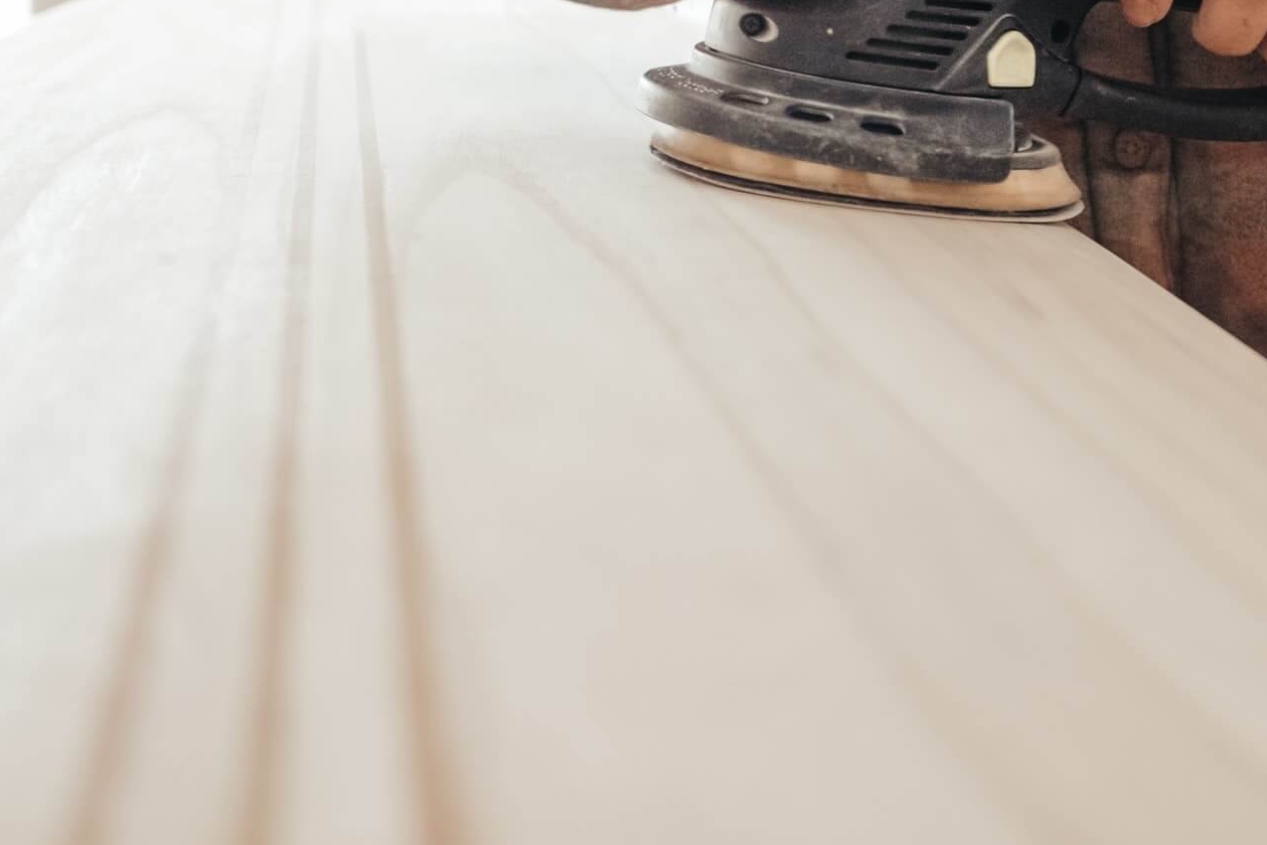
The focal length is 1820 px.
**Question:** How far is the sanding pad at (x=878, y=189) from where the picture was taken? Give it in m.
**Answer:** 0.619 m

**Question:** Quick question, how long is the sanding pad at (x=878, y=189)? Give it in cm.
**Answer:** 14.6 cm

